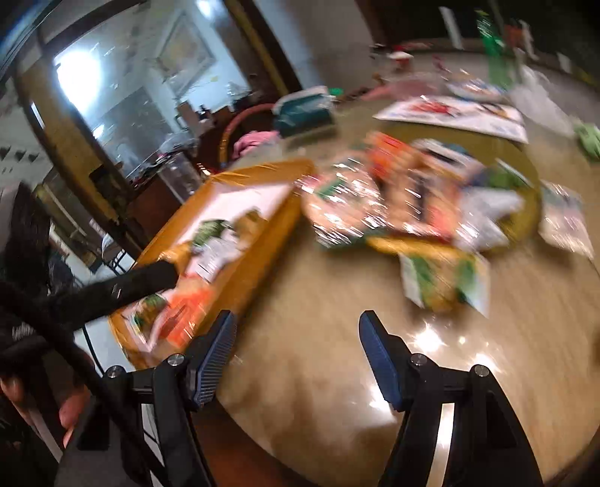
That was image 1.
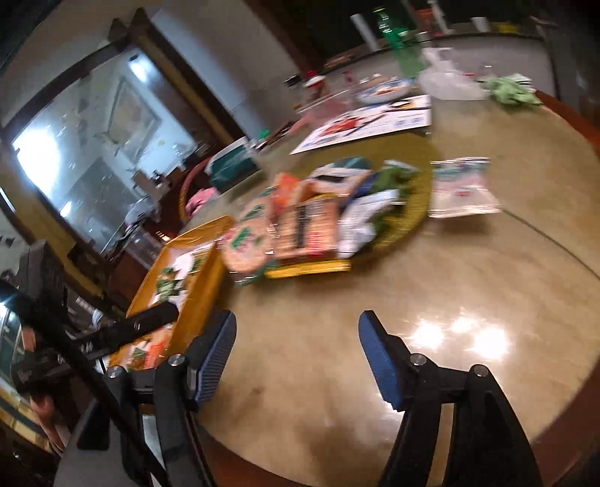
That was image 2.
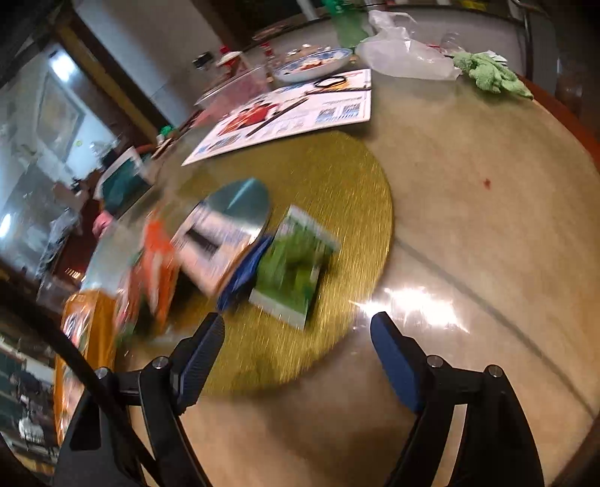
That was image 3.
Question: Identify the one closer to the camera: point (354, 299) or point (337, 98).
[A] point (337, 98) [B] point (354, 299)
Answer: B

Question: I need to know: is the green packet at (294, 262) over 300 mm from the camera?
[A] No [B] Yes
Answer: A

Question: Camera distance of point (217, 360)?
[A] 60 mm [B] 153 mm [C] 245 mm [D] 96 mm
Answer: B

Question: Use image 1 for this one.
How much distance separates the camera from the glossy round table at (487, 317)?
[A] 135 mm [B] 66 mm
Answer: A

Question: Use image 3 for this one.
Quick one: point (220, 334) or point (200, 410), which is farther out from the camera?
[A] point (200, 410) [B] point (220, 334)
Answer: A

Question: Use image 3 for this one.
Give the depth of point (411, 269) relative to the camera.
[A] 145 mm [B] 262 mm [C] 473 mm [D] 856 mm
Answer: A

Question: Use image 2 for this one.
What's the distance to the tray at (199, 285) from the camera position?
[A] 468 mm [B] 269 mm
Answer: B

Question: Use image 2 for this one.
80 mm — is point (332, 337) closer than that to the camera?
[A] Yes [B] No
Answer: B

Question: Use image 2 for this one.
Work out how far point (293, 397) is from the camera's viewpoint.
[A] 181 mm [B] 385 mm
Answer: A

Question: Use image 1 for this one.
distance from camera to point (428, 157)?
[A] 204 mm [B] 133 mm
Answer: A

